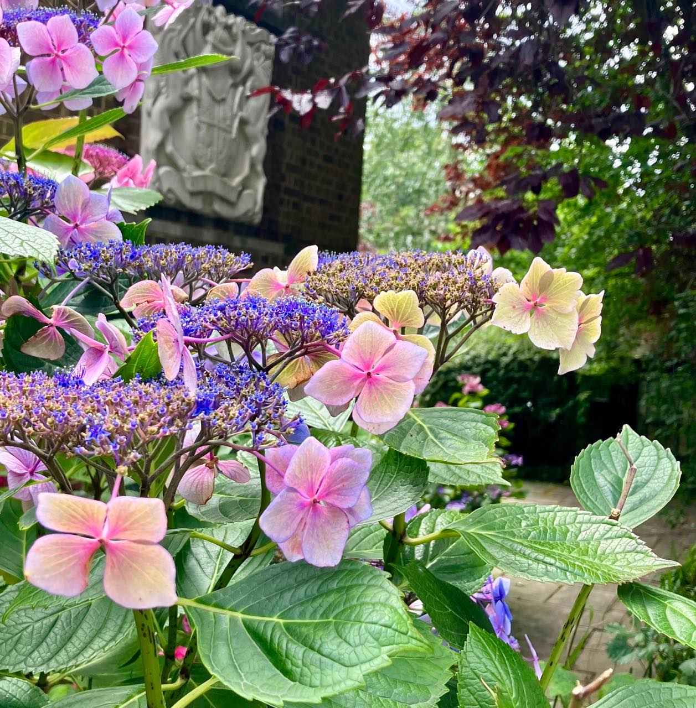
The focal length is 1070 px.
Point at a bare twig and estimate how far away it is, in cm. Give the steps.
Pixel: (625, 482)
Edge pixels: (617, 520), (620, 433)
Apparent size = sqrt((620 - 617)^2 + (520 - 433)^2) = 87 px
Real size ≈ 4.6 cm
Depth = focal length * real size / apparent size = 1070 * 4.6 / 87 = 56.6 cm
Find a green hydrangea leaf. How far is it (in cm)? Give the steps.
Pixel: (556, 544)
Edge pixels: (449, 525), (675, 563)
Apparent size = sqrt((675 - 449)^2 + (563 - 525)^2) = 229 px
Real size ≈ 10.7 cm
Depth = focal length * real size / apparent size = 1070 * 10.7 / 229 = 50.0 cm
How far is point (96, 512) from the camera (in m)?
0.394
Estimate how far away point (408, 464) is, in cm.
53.6
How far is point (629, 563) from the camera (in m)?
0.486
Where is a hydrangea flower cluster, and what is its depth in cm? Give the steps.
Pixel: (150, 265)
Edge pixels: (41, 265), (248, 266)
Apparent size = sqrt((248 - 41)^2 + (266 - 265)^2) = 207 px
Real size ≈ 11.2 cm
Depth = focal length * real size / apparent size = 1070 * 11.2 / 207 = 57.9 cm
